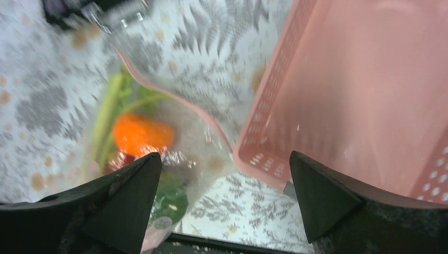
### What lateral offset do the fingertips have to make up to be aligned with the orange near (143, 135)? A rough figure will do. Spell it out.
Left: one hundred ten millimetres

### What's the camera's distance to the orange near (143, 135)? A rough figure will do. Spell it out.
Three hundred eight millimetres

